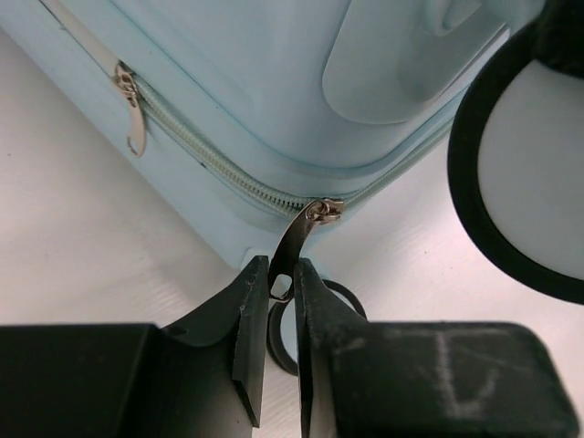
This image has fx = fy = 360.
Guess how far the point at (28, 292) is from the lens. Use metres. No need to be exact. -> 0.20 m from the camera.
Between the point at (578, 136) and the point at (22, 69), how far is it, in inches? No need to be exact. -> They're about 13 in apart.
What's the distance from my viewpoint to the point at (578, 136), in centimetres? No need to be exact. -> 8 cm, roughly.
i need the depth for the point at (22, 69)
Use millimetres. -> 262 mm, roughly.
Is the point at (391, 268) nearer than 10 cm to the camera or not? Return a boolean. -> false
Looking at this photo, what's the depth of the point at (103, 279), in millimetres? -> Close to 210 mm.
